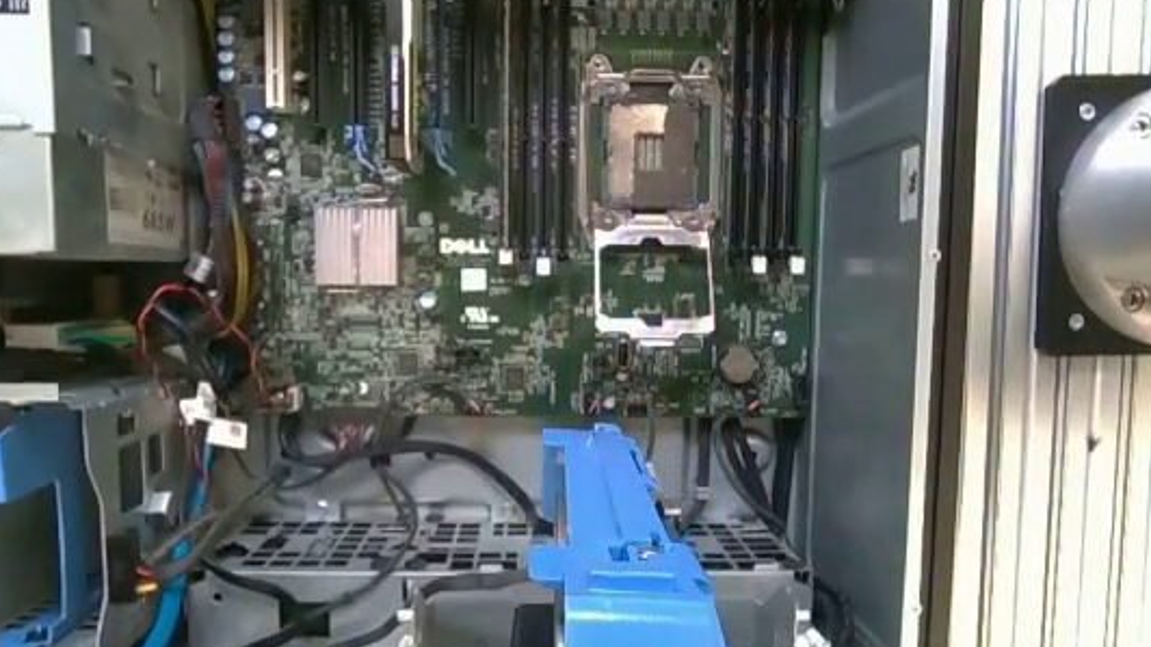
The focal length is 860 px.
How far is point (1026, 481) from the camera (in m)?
0.521
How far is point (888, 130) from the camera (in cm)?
38.0
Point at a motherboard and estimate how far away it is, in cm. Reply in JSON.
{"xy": [522, 83], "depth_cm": 46.0}
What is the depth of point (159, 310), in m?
0.395
